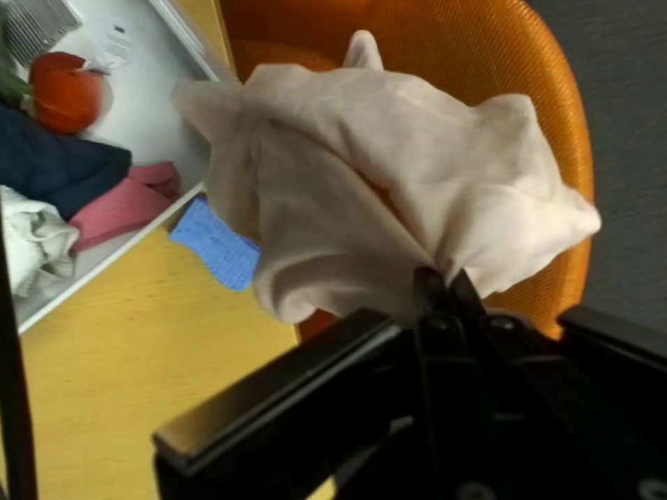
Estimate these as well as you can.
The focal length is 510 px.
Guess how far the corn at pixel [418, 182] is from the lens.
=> I can't spot any corn.
Check whether the camera can see a pink cloth.
=> Yes
between the spot at pixel [638, 142] and the spot at pixel [278, 337] which is further from camera
=> Between the spot at pixel [278, 337] and the spot at pixel [638, 142], the one that lies farther from the camera is the spot at pixel [638, 142].
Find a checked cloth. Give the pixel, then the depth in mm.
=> No checked cloth in view, so I can't say.
At which pixel can you see a small blue cloth, and how far away, in mm?
=> [217, 242], 592 mm
